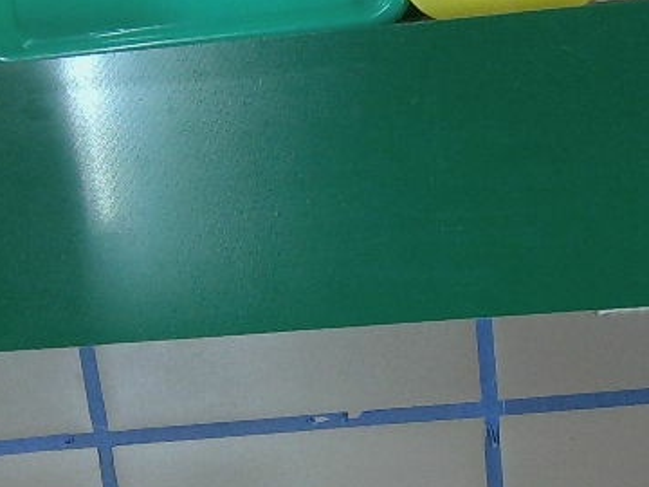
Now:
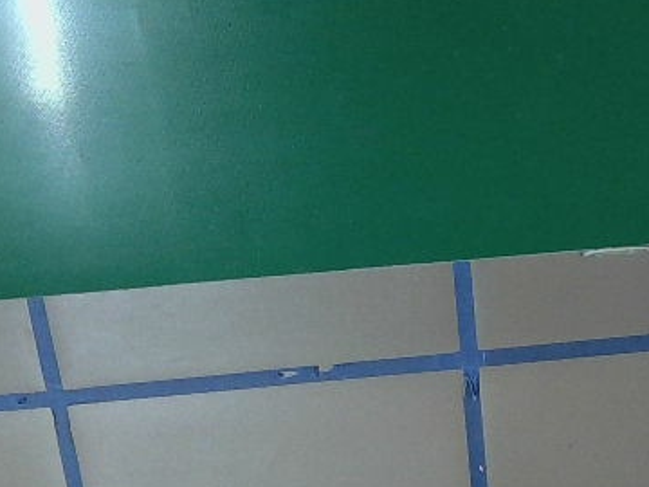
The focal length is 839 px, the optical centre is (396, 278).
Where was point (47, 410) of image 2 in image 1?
[94, 450]
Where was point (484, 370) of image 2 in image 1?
[504, 419]
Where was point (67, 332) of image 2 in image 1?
[115, 378]
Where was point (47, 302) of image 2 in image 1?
[98, 350]
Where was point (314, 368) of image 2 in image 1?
[344, 415]
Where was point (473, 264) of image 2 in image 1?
[495, 321]
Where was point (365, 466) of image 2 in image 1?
out of view
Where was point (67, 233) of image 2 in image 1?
[123, 289]
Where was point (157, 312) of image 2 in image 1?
[199, 360]
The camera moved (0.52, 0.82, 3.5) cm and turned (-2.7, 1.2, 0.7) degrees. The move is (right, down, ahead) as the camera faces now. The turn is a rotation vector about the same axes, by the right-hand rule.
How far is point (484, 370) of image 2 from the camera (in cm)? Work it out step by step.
Same point in image 1: (504, 419)
Lens distortion: small
Corrected for the turn = (504, 419) rotated by (2.7, -1.2, -0.7) degrees = (487, 377)
Disparity in y = 377 - 370 = 7 px, too small to triangulate
Estimated depth ≈ 48.7 cm
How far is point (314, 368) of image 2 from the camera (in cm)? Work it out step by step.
Same point in image 1: (344, 415)
Lens distortion: small
Corrected for the turn = (344, 415) rotated by (2.7, -1.2, -0.7) degrees = (328, 376)
Disparity in x = 328 - 314 = 14 px
Pixels from centre = 328 - 396 = -68 px
Depth = (focal length · move right - pixels from centre · move ahead) / disparity = (839 · 0.52 - (-68) · 3.5) / 14 = (436.28 - (-238)) / 14 = 674.28 / 14 = 48.2 cm
